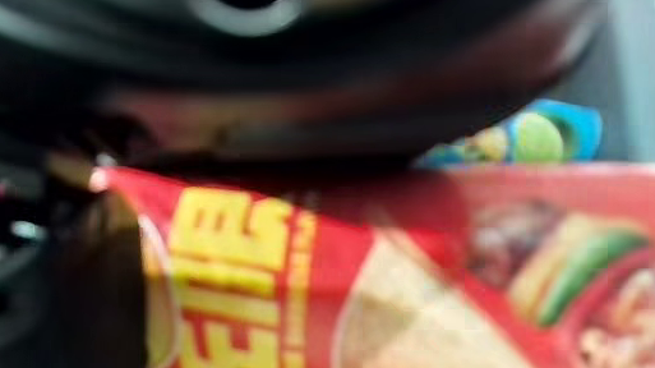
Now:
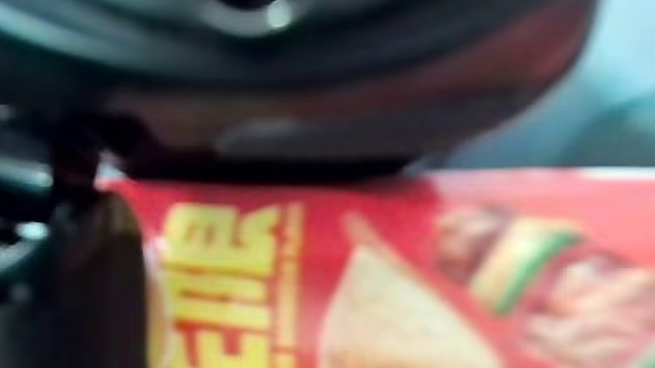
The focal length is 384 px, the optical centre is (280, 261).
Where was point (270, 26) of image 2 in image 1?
moved
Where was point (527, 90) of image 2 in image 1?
on the gripper
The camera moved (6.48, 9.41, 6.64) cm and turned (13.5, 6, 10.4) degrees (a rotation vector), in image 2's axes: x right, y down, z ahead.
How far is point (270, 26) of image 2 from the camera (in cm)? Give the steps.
Same point in image 1: it moved, so can't triangulate
Depth: about 5.2 cm
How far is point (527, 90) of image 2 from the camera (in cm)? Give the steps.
Same point in image 1: it moves with the camera, so can't triangulate
Depth: about 5.7 cm
